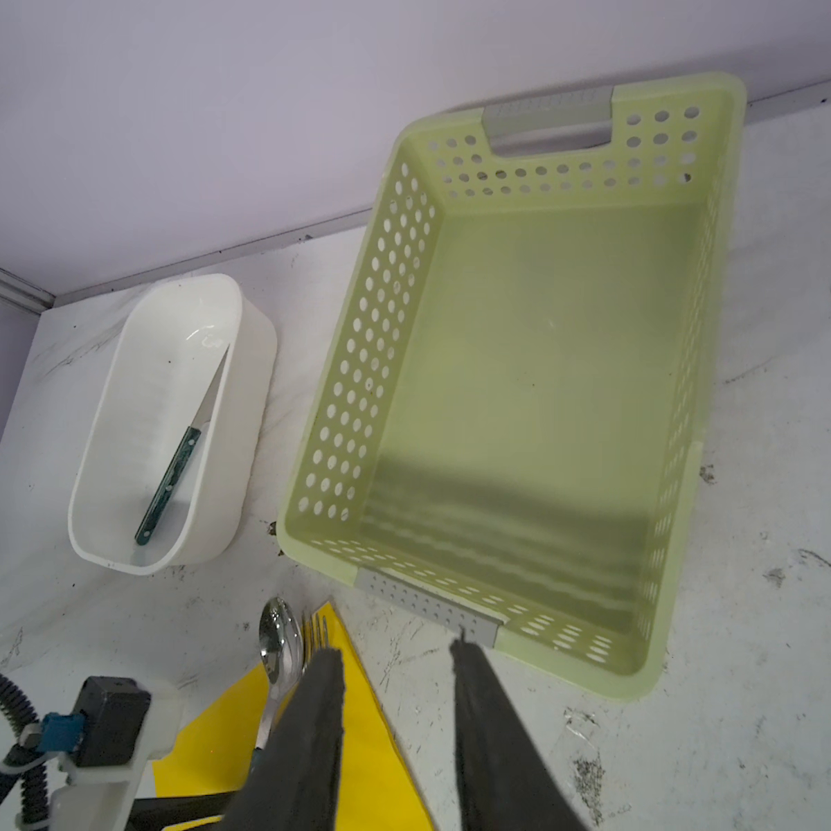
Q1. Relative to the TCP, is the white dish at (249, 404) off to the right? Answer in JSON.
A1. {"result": false}

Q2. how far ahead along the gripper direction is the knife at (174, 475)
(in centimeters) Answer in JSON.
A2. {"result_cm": 31.1}

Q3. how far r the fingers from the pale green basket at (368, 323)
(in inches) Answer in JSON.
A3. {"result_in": 10.3}

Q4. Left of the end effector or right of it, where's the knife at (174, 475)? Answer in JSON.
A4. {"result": "left"}

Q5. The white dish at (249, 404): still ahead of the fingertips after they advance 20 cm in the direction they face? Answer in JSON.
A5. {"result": true}

